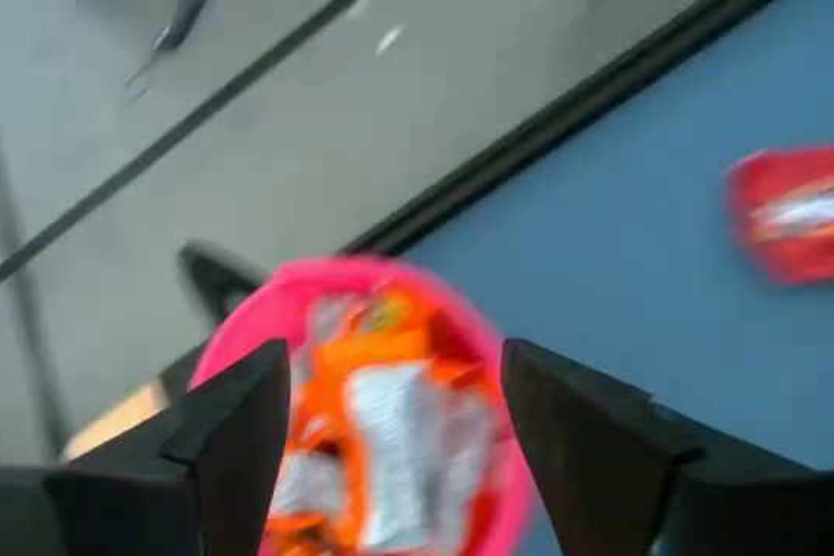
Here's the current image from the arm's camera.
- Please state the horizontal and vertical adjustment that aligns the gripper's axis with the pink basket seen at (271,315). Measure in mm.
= 48 left, then 40 down
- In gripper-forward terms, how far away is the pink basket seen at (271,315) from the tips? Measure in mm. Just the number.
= 120
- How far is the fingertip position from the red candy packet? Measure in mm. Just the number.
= 269
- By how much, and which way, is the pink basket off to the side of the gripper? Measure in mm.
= 48 left
